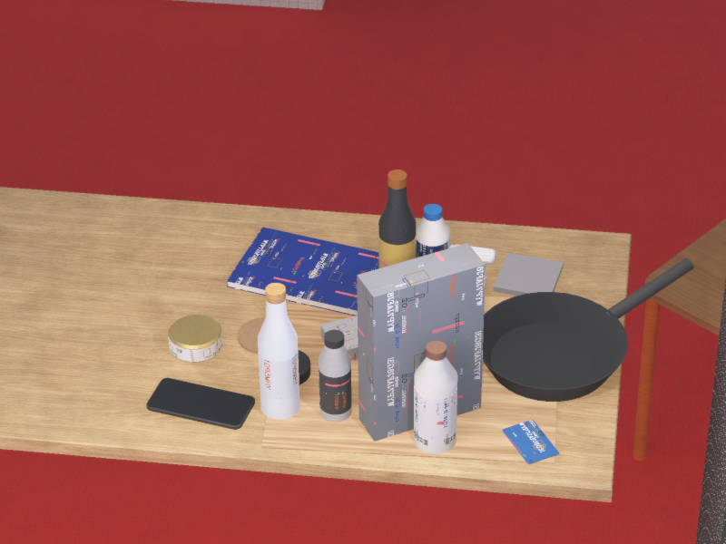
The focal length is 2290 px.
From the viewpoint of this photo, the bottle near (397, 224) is 3.63 meters away.
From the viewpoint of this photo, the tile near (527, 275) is 3.76 meters away.
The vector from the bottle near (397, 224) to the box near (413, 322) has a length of 0.32 meters.
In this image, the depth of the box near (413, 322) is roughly 3.35 meters.
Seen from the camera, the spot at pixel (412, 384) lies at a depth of 3.42 meters.
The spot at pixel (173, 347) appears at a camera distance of 3.60 meters.
